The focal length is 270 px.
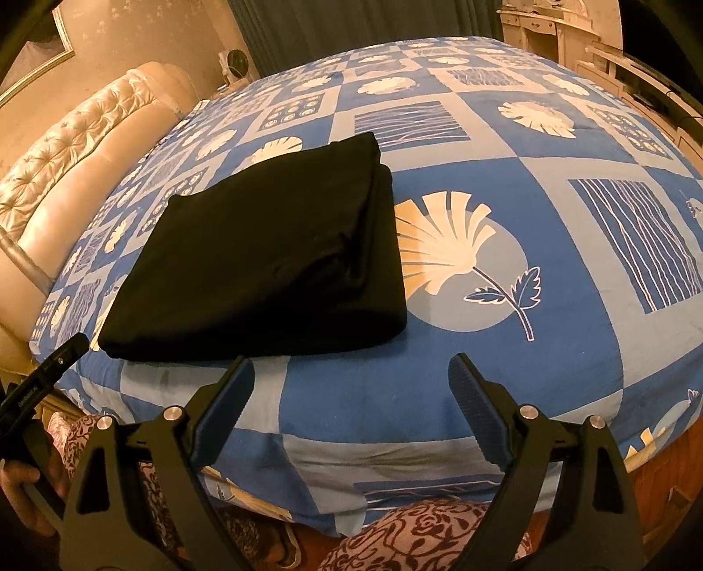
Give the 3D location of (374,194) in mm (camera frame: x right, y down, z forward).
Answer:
(16, -64, 187)

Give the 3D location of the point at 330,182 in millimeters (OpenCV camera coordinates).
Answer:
(-17, -76, 193)

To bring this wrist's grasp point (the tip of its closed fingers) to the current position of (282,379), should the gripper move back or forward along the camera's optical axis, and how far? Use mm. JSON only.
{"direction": "forward", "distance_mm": 39}

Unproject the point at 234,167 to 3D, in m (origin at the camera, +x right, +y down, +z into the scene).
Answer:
(-0.203, -0.201, 0.406)

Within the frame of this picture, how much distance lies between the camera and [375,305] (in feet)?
0.473

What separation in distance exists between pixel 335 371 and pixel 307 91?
750mm

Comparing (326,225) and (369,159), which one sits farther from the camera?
(369,159)

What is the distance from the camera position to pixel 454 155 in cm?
26.1

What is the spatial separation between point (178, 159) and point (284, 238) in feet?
2.464

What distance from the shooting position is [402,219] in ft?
0.740

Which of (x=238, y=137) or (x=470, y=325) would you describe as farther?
(x=238, y=137)

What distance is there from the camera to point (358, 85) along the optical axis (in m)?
0.525

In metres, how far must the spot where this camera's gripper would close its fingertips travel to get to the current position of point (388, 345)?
0.041

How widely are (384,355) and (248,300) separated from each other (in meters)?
0.087

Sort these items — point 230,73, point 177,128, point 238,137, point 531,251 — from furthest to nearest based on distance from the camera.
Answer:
point 230,73
point 177,128
point 238,137
point 531,251

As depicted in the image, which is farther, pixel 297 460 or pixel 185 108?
pixel 185 108

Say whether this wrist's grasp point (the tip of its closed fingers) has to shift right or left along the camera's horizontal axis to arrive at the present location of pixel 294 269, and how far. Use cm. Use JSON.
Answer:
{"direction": "left", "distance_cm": 3.1}

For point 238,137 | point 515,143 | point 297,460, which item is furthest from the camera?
point 238,137

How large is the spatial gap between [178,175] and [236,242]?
53.3 cm

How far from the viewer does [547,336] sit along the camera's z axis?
0.447ft

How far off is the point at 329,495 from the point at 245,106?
3.440 ft

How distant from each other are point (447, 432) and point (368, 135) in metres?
0.228

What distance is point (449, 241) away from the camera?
199mm

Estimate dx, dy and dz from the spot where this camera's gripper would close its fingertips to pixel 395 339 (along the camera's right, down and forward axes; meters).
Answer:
(0.026, -0.002, 0.036)

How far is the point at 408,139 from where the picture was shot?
302 millimetres

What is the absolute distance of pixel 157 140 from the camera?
1.046m

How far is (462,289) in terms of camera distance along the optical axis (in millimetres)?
173
